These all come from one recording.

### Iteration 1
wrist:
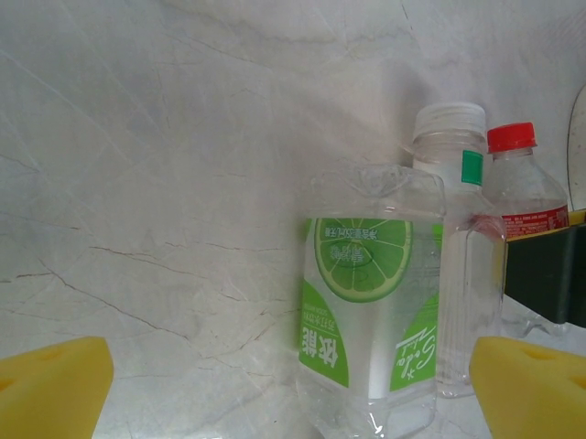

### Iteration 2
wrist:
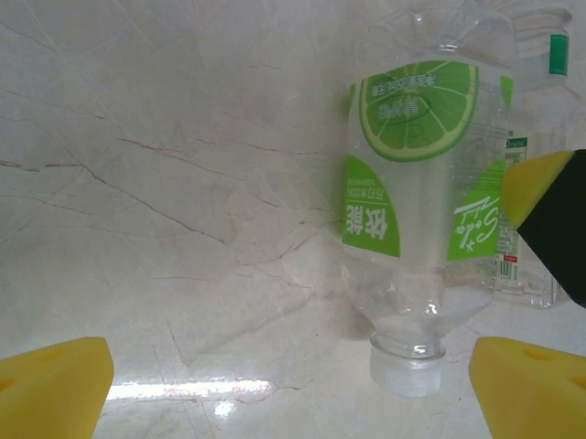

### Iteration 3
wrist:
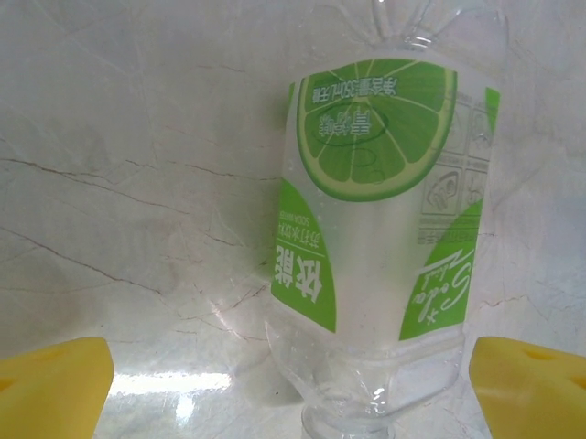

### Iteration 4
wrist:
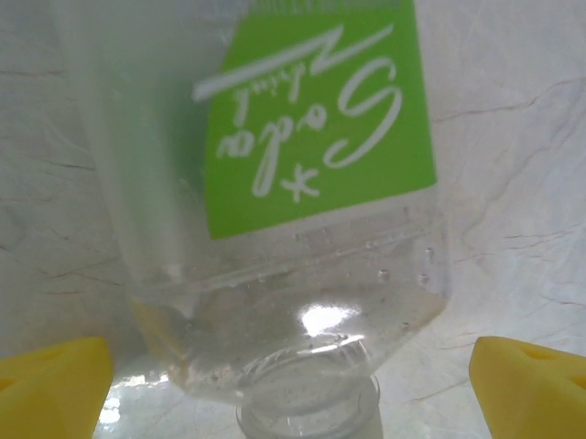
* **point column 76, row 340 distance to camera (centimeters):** 8.7
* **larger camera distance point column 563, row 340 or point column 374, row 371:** point column 563, row 340
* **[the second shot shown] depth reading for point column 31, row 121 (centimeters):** 11.2
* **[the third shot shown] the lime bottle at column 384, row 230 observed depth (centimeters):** 8.9
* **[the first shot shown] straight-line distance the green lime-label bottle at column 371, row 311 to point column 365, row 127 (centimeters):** 11.9
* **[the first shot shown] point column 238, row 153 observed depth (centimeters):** 16.9
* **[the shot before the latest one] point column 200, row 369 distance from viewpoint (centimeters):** 12.6
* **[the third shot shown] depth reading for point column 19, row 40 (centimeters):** 8.6
